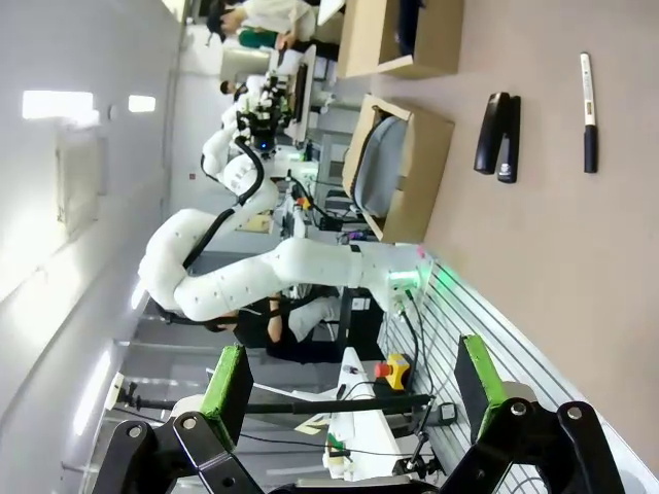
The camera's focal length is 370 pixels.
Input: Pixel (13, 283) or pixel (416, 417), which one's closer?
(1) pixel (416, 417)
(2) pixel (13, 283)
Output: 1
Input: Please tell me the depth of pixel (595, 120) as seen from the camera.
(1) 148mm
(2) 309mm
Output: 2
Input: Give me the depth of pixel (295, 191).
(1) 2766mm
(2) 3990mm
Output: 1
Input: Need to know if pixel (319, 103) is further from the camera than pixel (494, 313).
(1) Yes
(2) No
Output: 1
